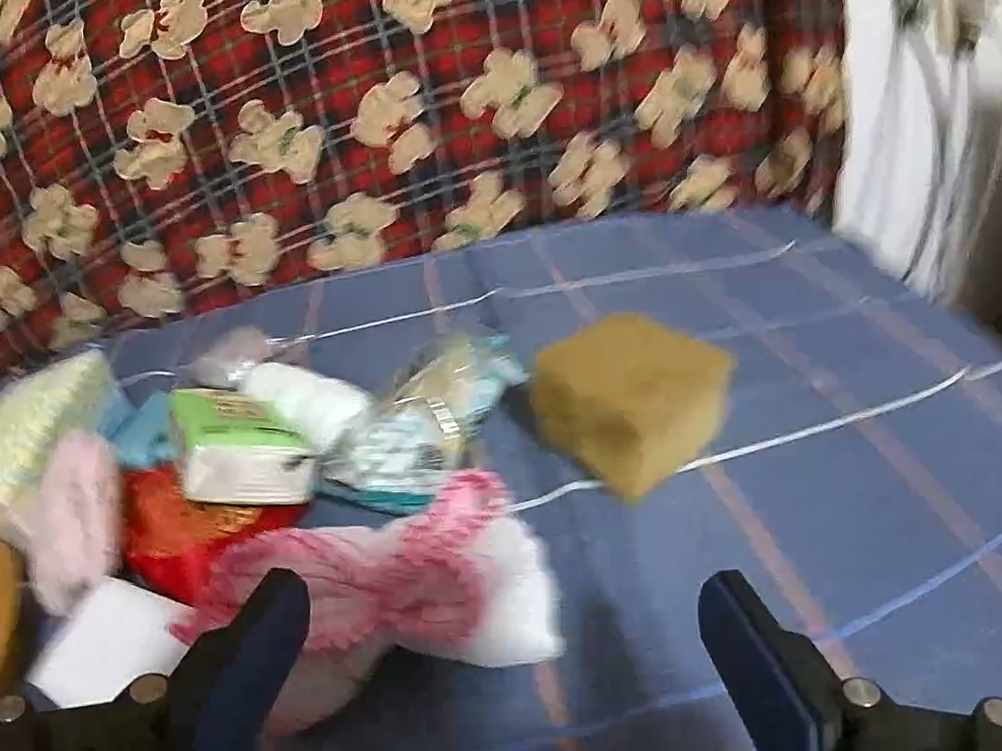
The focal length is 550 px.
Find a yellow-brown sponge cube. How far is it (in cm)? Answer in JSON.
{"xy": [627, 396], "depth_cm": 19.1}
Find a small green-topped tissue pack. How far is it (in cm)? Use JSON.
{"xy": [239, 452], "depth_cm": 17.9}
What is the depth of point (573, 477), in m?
0.22
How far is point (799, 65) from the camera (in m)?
0.36
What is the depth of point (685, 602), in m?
0.17
